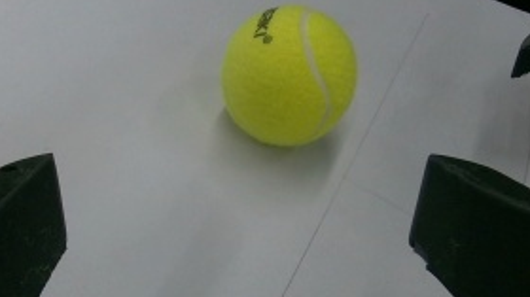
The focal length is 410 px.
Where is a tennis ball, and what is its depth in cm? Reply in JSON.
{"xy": [288, 76], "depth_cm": 17.5}
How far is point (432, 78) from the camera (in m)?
0.276
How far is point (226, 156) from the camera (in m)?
0.216
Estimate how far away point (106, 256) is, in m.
0.178
